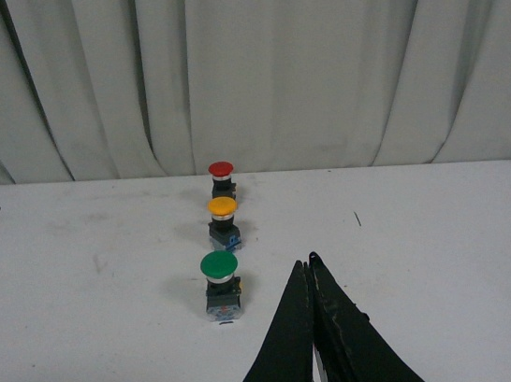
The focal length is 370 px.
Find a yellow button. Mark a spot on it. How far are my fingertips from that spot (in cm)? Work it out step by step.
Where the fingertips would meet: pixel (291, 267), depth ≈ 10.0 cm
Yellow button: pixel (221, 206), depth ≈ 47.3 cm
Forward = object depth - fingertip depth = 47.3 - 10.0 = 37.3 cm
Right of the fingertips ≈ -6.0 cm
Down from the fingertips ≈ 0.7 cm
Total distance = sqrt(forward^2 + right^2 + down^2) = sqrt(37.3^2 + (-6.0)^2 + 0.7^2) = 37.8 cm
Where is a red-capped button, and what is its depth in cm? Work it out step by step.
Pixel: (221, 169)
Opposite edges: (208, 169), (232, 169)
Apparent size = 232 - 208 = 24 px
Physical size ≈ 3.7 cm
Distance = focal length * physical size / apparent size = 370 * 3.7 / 24 = 57.0 cm
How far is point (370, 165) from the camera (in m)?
0.71
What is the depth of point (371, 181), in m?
0.67
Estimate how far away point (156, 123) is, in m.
0.62
